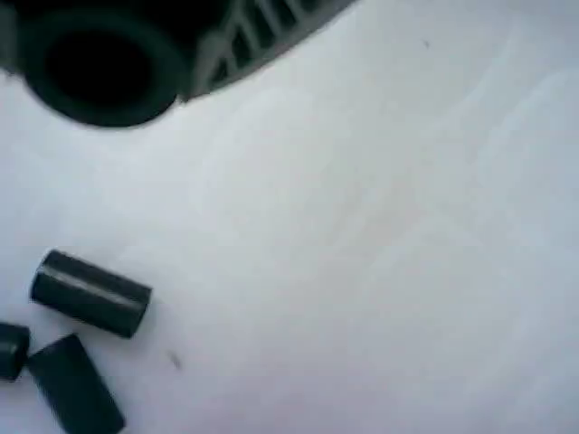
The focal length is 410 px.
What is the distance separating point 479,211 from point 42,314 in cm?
33.3

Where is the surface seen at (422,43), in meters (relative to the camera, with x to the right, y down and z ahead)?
(0.111, -0.135, 0.333)

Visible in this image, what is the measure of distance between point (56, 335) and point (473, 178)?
0.331m

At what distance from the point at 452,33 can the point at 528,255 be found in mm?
188

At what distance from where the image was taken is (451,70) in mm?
334

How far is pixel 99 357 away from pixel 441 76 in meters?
0.334

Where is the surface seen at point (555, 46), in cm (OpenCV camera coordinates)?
(22.9, -13.8, 34.5)

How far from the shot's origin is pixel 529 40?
1.126ft

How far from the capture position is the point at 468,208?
0.325 meters

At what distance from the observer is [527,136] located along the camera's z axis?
1.100 feet

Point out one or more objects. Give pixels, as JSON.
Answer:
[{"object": "black sleeve", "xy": [100, 72]}]

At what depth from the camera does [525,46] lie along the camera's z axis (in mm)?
342

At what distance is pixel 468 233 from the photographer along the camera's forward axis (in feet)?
1.062

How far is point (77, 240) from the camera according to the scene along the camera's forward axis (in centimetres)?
29.4

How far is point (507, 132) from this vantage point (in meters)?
0.334
